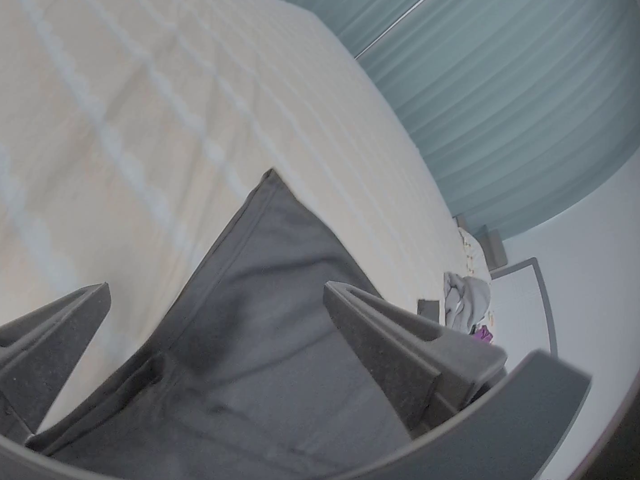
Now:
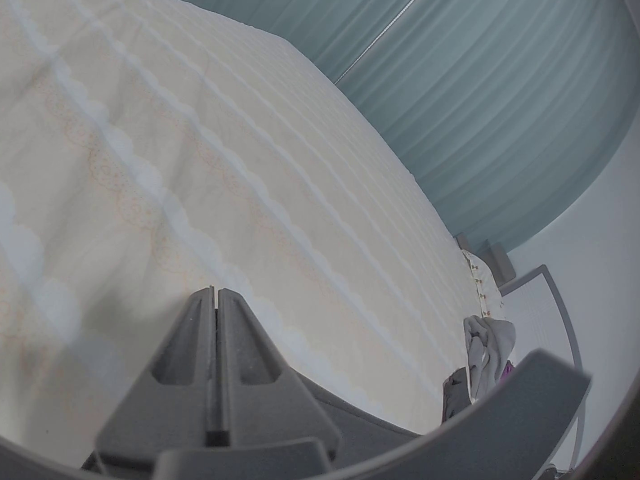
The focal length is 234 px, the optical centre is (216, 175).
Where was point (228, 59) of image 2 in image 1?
[270, 36]
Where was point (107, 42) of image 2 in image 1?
[197, 21]
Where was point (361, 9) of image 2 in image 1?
out of view
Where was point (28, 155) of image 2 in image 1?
[186, 85]
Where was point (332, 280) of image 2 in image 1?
[333, 180]
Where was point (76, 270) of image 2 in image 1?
[219, 136]
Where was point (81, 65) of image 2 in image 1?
[191, 37]
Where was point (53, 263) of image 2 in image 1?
[210, 132]
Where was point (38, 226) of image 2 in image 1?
[201, 116]
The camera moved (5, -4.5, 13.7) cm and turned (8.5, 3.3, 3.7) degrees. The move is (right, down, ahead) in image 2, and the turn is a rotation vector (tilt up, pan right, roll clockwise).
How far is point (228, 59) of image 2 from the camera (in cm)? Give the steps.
Match in image 1: (270, 36)
Lens distortion: too large to triangulate
Estimated depth ≈ 34.8 cm
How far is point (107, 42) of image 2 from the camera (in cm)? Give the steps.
Match in image 1: (197, 21)
Lens distortion: too large to triangulate
Estimated depth ≈ 20.4 cm
